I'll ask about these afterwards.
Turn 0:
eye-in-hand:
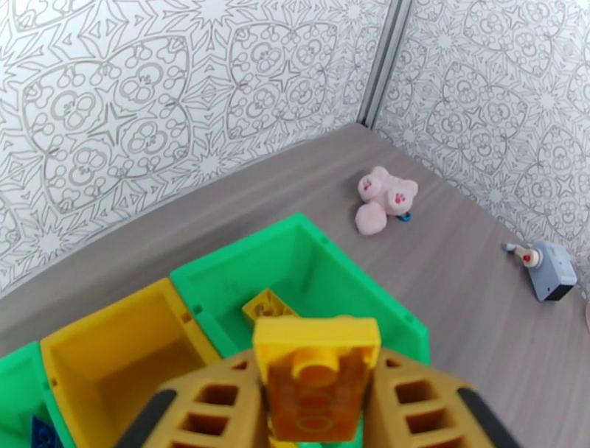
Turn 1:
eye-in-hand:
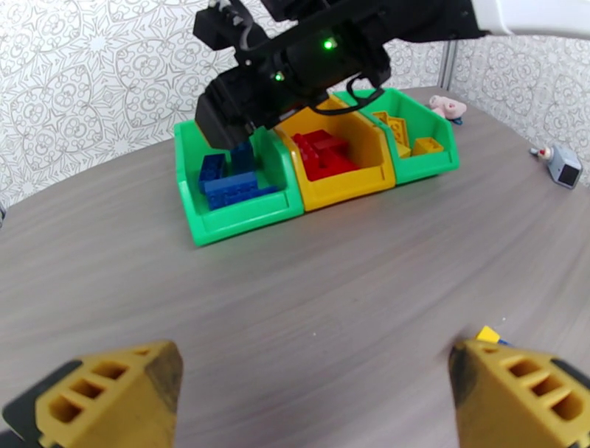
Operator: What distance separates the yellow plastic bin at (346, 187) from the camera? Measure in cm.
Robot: 34.4 centimetres
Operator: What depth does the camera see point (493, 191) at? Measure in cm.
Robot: 40.7 centimetres
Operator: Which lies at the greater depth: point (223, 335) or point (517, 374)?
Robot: point (223, 335)
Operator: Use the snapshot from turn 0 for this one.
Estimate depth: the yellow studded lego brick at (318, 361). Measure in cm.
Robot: 6.6 centimetres
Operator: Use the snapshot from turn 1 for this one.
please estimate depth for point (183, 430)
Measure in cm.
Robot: 18.0 centimetres
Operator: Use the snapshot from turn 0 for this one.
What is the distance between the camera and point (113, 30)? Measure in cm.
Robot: 19.4 centimetres
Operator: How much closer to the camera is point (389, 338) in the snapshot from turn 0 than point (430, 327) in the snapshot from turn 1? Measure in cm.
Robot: 4.1 centimetres
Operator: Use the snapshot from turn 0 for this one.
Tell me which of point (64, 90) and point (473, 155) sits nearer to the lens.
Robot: point (64, 90)
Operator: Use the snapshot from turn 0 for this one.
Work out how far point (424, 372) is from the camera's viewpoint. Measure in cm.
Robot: 6.9 centimetres
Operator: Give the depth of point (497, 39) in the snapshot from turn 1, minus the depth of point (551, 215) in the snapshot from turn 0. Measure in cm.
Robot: 15.1 centimetres
